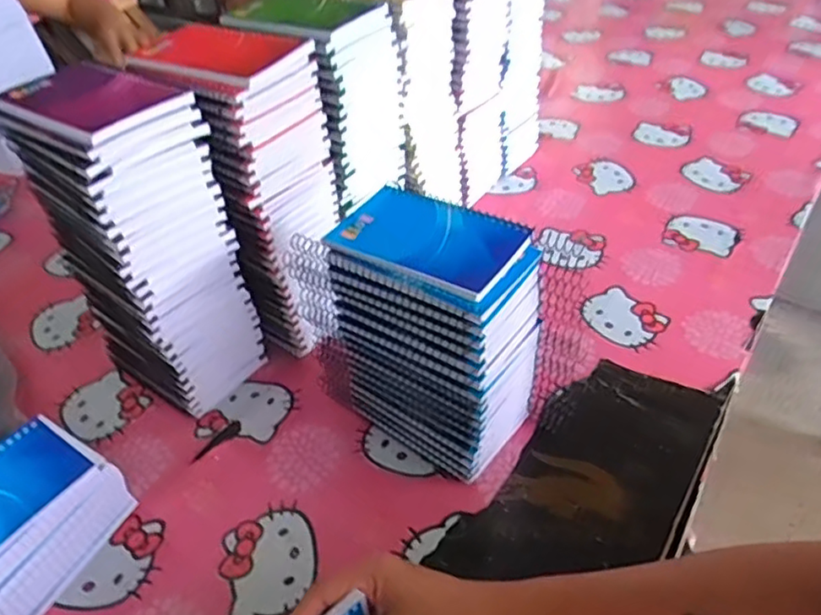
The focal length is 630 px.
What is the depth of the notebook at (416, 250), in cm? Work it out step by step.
Endpoints: (325, 241), (531, 231)
Physical span ≈ 14.5 cm
Span in pixels = √((531 − 325)² + (241 − 231)²) = 206 px
Depth = focal length × physical span / span in pixels = 630 × 14.5 / 206 = 44.3 cm
